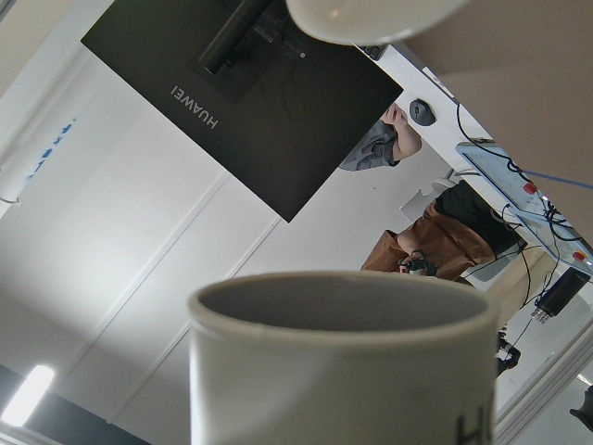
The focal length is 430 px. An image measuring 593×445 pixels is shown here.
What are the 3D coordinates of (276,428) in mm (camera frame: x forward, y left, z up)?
(91, 4, -44)

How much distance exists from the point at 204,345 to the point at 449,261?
1998mm

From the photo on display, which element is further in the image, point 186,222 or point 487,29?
point 186,222

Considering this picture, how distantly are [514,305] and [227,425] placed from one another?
5.775 ft

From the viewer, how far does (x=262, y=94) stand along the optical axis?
0.779 meters

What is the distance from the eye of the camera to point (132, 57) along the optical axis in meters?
0.800

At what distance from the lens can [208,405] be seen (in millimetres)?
103

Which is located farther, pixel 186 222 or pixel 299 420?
pixel 186 222

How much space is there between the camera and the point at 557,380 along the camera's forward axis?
904 mm

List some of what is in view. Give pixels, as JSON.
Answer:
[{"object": "lamp", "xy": [29, 394]}]

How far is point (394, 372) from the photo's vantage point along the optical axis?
0.088 m

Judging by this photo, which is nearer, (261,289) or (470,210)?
(261,289)

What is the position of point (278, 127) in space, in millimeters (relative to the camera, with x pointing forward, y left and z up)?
(776, 35, 170)

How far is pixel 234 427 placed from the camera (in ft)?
0.318

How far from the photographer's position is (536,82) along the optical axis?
0.517 m

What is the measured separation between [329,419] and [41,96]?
2.548 meters

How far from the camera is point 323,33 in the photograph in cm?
12.7

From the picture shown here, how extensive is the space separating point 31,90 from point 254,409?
8.160 ft
